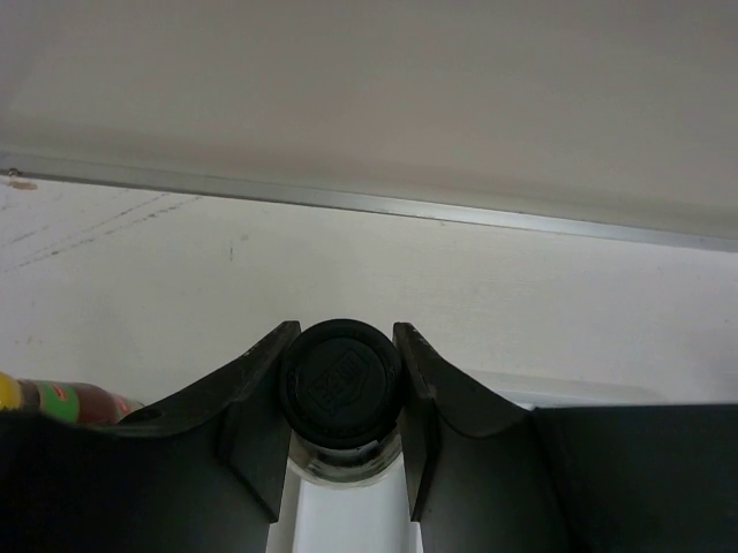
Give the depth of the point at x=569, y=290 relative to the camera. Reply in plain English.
The image puts the point at x=569, y=290 at a depth of 48.0 cm.
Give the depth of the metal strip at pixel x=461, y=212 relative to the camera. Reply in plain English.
The image puts the metal strip at pixel x=461, y=212 at a depth of 50.8 cm.
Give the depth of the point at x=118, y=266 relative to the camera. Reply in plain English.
The image puts the point at x=118, y=266 at a depth of 44.9 cm.
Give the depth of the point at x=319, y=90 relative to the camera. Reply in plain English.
The image puts the point at x=319, y=90 at a depth of 38.5 cm.
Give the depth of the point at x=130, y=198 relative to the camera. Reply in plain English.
The image puts the point at x=130, y=198 at a depth of 48.0 cm.
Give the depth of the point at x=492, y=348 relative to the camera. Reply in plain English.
The image puts the point at x=492, y=348 at a depth of 44.7 cm.
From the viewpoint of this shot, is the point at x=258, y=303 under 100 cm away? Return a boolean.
True
